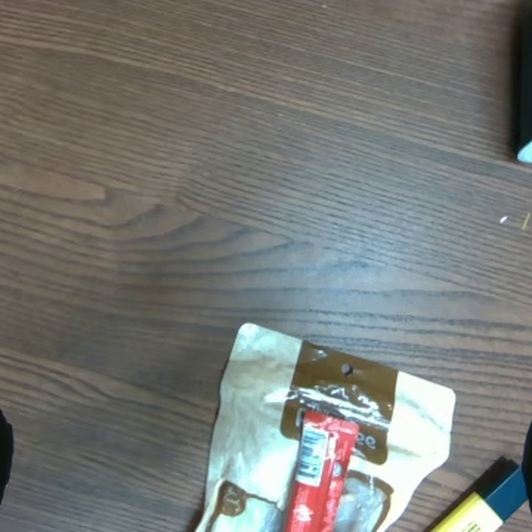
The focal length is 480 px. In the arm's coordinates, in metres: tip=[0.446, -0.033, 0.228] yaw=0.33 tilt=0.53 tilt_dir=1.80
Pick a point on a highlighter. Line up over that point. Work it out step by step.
Highlighter: at (489, 504)
Spot straight below the gripper: (240, 341)
Gap right in the picture ≈ 0.164 m
Gap up in the picture ≈ -0.106 m
Picture right, in the arm's axes = (cos(yaw), sin(yaw)) = (cos(0.33), sin(0.33)) = (0.946, 0.324)
Picture up, in the arm's axes = (-sin(yaw), cos(yaw)) = (-0.324, 0.946)
Move = gap right × picture right + gap up × picture up = 0.164 × (0.946, 0.324) + (-0.106) × (-0.324, 0.946) = (0.189, -0.047) m
New position = tip + move = (0.446, -0.033) + (0.189, -0.047) = (0.635, -0.080) m
Distance to move = √(0.189² + (-0.047)²) = 0.195 m
Already lined up (within 0.02 m)? 0.195 ≥ 0.02, so no
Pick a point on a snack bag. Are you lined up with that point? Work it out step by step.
Snack bag: at (290, 377)
Spot straight below the gripper: (240, 341)
Gap right in the picture ≈ 0.032 m
Gap up in the picture ≈ -0.023 m
Picture right, in the arm's axes = (cos(yaw), sin(yaw)) = (cos(0.33), sin(0.33)) = (0.946, 0.324)
Picture up, in the arm's axes = (-sin(yaw), cos(yaw)) = (-0.324, 0.946)
Move = gap right × picture right + gap up × picture up = 0.032 × (0.946, 0.324) + (-0.023) × (-0.324, 0.946) = (0.038, -0.011) m
New position = tip + move = (0.446, -0.033) + (0.038, -0.011) = (0.484, -0.044) m
Distance to move = √(0.038² + (-0.011)²) = 0.040 m
Lined up (within 0.02 m)? 0.040 ≥ 0.02, so no
